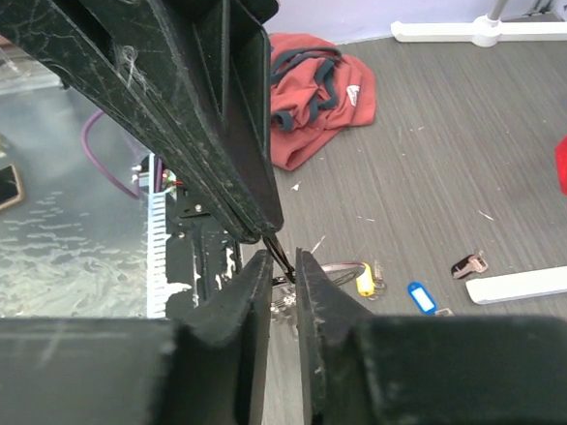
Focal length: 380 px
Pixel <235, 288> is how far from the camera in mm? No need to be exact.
The depth of pixel <235, 288> is 103 mm.

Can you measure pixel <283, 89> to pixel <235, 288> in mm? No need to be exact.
The segment joining pixel <283, 89> and pixel <235, 288> has a length of 565 mm.

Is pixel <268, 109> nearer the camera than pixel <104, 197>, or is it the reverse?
For pixel <268, 109> versus pixel <104, 197>, closer to the camera is pixel <268, 109>.

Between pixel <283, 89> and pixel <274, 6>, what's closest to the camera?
In this photo, of pixel <283, 89> and pixel <274, 6>, the one closer to the camera is pixel <274, 6>.

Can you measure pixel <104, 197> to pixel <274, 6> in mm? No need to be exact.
As the crow flies, pixel <104, 197> to pixel <274, 6> is 560 mm.

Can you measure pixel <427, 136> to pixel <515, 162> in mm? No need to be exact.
Measured point to point, pixel <427, 136> and pixel <515, 162> are 144 mm apart.

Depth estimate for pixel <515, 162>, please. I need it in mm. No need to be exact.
From where the picture was taken, pixel <515, 162> is about 604 mm away.

